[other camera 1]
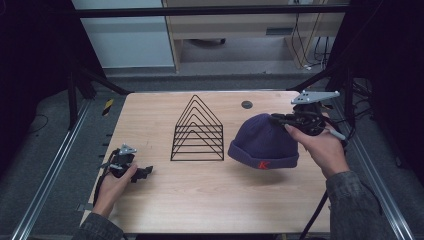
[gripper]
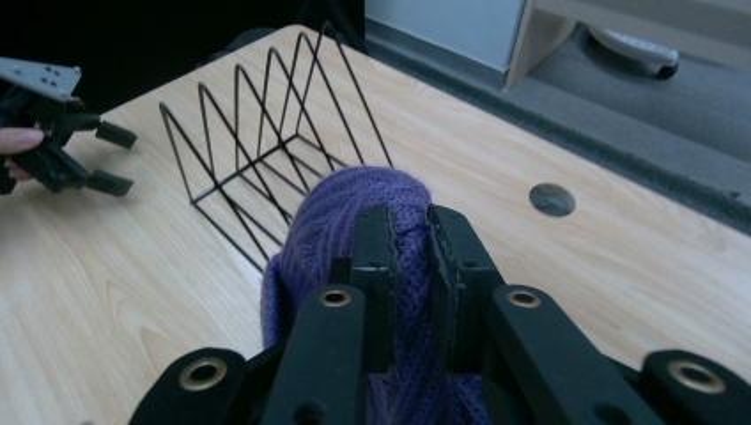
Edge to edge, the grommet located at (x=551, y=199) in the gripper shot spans 2 in.
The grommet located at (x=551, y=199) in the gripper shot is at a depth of 17 in.
